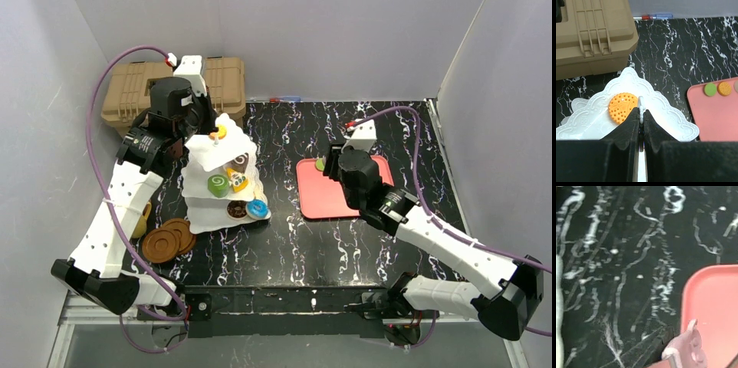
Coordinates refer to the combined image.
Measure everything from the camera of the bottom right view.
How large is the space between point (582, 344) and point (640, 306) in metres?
0.072

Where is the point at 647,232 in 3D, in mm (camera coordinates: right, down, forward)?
(3, -52, 493)

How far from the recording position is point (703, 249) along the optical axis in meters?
0.460

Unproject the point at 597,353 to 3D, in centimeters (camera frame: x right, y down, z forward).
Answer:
(-4.9, 8.0, 44.2)

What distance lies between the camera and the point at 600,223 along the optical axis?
51.9 cm

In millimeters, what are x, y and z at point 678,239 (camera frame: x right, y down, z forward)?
(37, -44, 477)

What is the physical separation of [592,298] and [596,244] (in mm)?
70

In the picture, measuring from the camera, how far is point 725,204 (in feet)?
1.572

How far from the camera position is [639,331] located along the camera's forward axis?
439 mm

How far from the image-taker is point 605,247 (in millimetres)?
501

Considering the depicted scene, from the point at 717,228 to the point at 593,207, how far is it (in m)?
0.161

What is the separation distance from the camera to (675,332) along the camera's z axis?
16.78 inches

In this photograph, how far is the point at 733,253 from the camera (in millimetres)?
447

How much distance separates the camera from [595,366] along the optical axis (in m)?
0.436

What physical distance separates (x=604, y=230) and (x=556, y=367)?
170mm

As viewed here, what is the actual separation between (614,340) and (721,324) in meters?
0.114

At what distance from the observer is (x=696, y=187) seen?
503 mm
